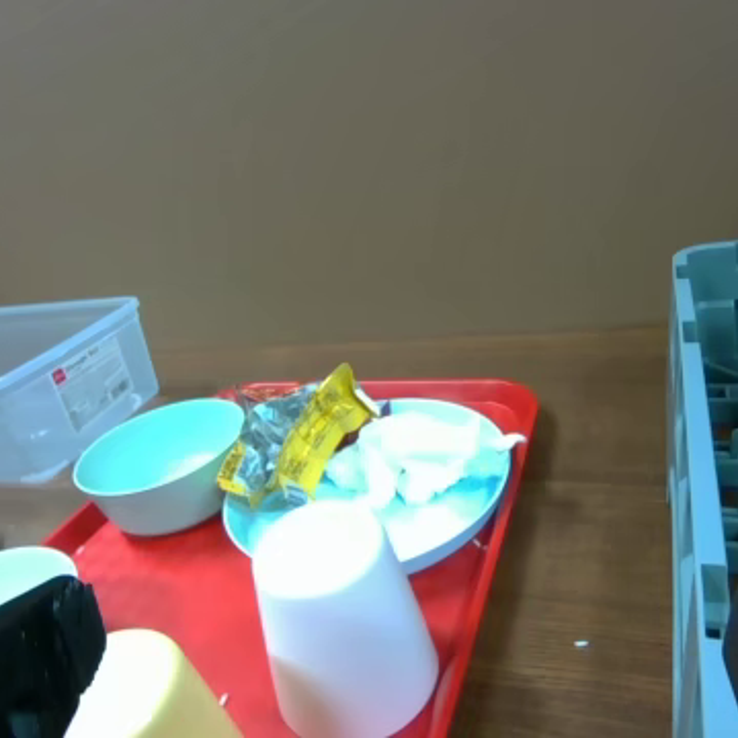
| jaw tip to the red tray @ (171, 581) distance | 13.6 in |
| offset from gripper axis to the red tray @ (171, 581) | left: 5.7 in and down: 8.3 in |
